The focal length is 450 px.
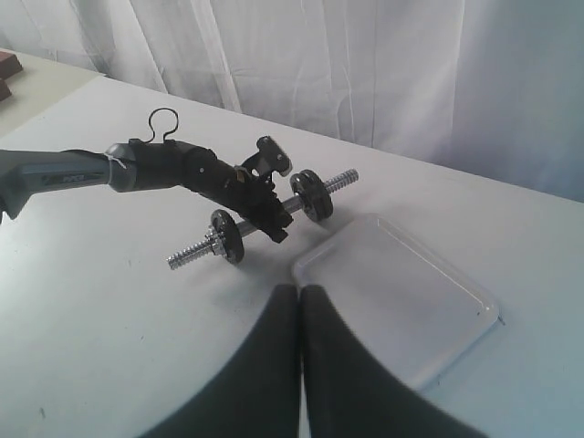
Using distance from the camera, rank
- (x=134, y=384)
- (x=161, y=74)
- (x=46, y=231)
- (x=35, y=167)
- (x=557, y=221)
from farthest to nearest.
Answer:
1. (x=161, y=74)
2. (x=46, y=231)
3. (x=557, y=221)
4. (x=134, y=384)
5. (x=35, y=167)

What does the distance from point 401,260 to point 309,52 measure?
0.473 metres

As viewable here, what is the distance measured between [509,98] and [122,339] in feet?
2.346

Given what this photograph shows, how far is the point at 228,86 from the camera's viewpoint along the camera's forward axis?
3.799 ft

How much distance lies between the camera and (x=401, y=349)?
0.611 m

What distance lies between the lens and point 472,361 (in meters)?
0.590

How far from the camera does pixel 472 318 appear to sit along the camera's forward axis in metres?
0.630

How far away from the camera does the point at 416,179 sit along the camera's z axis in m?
0.851

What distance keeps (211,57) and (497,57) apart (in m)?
0.685

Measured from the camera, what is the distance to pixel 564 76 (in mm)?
670

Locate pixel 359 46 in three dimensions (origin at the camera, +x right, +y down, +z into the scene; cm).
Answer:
(13.0, -29.1, 84.7)

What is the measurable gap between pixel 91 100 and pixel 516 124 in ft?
3.441

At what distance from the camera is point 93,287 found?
75.5 centimetres

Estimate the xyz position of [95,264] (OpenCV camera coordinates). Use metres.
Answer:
(-0.342, 0.111, 0.793)

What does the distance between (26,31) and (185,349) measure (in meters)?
1.537

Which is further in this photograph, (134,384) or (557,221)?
(557,221)

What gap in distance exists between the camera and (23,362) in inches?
26.38

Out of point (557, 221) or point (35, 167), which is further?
point (557, 221)

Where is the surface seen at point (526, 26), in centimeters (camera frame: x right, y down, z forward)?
(34.2, -25.4, 65.8)

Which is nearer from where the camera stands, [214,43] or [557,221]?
[557,221]

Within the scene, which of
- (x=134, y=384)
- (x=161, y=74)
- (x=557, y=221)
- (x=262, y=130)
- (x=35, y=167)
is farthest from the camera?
(x=161, y=74)

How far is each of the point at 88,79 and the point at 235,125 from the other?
2.119ft

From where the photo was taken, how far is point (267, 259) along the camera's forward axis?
752 millimetres
